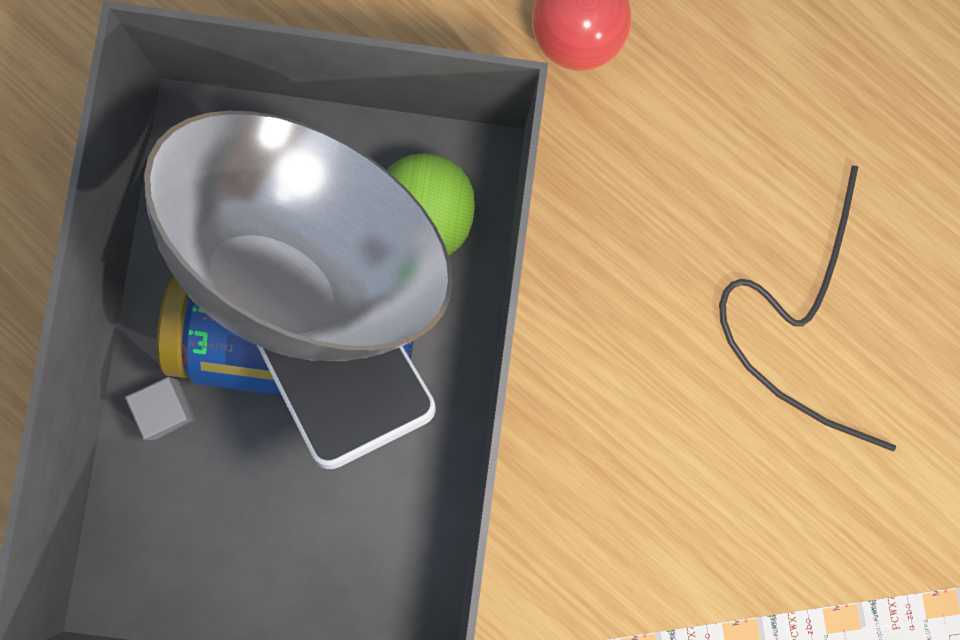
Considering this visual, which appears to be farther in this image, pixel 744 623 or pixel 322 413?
pixel 744 623

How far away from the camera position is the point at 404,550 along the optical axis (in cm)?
70.8

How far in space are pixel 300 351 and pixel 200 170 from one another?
14.1 centimetres

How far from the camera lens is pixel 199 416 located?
71.4 centimetres

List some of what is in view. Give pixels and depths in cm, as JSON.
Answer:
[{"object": "bowl", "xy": [294, 237], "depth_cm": 64.7}]

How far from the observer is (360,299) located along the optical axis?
25.00 inches

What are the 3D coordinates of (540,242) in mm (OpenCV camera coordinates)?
(41, -53, 740)

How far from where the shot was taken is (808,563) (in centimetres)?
72.0

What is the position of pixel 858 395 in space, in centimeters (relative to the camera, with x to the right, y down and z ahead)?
(25.7, 5.1, 73.5)

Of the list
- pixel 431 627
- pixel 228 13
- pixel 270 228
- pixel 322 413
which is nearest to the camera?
pixel 322 413

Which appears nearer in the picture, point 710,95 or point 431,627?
point 431,627

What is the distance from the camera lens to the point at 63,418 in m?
0.641

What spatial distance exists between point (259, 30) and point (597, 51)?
21.9 cm

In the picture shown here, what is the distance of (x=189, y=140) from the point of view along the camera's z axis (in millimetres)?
595

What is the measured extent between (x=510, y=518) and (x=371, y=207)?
0.225 meters

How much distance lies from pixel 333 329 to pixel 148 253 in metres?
0.187

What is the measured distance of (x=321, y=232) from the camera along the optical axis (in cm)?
65.4

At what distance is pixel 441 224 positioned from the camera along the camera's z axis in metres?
0.672
